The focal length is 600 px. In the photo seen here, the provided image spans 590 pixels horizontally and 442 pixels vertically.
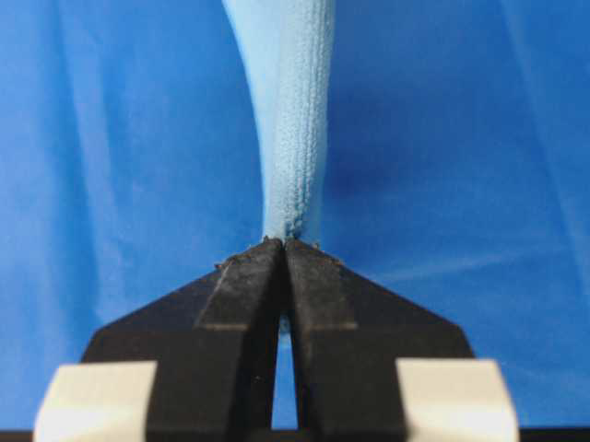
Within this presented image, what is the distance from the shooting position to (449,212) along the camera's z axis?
14.26 inches

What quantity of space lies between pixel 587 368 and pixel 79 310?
0.290m

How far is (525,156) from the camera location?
1.215 ft

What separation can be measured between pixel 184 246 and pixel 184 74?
4.52 inches

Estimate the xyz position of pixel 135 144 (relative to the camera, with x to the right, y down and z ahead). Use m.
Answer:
(-0.097, -0.053, 0.372)

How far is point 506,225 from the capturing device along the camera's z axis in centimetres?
35.9

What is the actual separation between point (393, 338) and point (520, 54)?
0.355 metres

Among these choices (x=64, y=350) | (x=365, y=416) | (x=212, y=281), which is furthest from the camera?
(x=64, y=350)

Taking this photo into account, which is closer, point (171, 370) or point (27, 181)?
point (171, 370)

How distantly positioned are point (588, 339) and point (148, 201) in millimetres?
267

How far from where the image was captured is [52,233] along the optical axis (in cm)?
36.0

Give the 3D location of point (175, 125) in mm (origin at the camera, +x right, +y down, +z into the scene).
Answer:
(-72, -65, 375)

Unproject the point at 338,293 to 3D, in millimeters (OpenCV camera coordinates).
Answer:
(8, 11, 106)

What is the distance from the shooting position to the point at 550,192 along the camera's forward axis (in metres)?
0.361

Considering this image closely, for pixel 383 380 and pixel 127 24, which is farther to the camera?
pixel 127 24

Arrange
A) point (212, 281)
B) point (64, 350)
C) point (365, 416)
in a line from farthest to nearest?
point (64, 350) > point (212, 281) > point (365, 416)

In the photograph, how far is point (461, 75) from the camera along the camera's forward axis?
1.263 feet

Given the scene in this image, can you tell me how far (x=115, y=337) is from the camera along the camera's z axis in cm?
8.3

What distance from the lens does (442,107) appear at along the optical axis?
0.380 meters

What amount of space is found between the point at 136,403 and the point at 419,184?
31.0 cm

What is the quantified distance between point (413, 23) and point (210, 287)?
1.104 feet

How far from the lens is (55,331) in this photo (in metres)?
0.344

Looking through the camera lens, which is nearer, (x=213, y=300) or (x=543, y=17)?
(x=213, y=300)
